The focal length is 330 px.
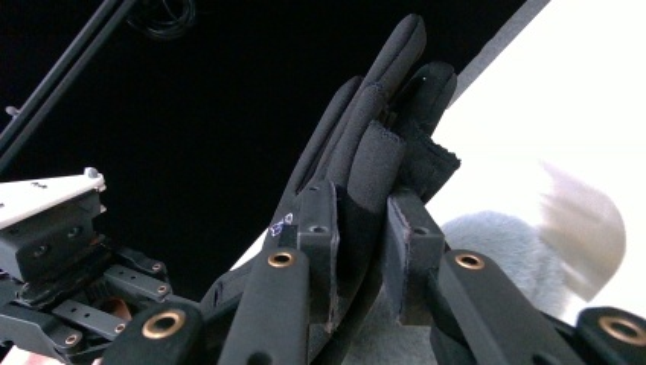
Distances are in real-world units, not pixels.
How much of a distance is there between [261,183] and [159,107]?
33.6cm

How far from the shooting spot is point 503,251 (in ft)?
0.611

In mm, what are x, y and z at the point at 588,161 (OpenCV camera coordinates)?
(195, -15, 241)

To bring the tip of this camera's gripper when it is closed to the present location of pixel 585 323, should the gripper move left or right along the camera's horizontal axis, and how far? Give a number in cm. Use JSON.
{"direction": "right", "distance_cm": 3.4}

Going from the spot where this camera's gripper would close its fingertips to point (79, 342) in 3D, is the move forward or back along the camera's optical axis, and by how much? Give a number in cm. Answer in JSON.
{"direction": "forward", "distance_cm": 6.1}

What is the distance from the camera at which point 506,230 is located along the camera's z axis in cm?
19.4

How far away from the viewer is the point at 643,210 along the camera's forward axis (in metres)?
0.203

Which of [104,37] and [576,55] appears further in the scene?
[104,37]

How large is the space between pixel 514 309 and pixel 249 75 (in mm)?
866

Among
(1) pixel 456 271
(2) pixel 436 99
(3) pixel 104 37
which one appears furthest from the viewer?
(3) pixel 104 37

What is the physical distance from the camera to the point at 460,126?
0.345m

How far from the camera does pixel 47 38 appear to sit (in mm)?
669

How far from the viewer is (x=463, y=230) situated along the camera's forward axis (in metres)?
0.211

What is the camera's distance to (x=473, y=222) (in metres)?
0.211

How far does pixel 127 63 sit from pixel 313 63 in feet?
1.434

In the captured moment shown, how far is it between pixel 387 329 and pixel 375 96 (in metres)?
0.158

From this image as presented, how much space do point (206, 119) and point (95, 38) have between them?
0.920ft

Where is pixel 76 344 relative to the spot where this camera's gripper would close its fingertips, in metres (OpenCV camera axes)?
(-0.137, 0.078, 0.060)

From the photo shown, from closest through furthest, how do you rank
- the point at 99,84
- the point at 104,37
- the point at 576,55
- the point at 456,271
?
the point at 456,271, the point at 576,55, the point at 104,37, the point at 99,84

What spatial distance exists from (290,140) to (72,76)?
515 mm

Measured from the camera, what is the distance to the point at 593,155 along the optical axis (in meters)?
0.241

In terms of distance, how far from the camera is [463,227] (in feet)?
0.699

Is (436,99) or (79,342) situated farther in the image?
(79,342)

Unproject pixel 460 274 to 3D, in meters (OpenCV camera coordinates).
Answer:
(0.027, 0.018, 0.064)

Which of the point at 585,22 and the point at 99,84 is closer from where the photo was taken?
the point at 585,22

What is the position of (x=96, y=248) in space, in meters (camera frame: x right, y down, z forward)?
(-0.155, 0.046, 0.225)

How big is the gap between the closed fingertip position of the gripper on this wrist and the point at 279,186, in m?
0.899
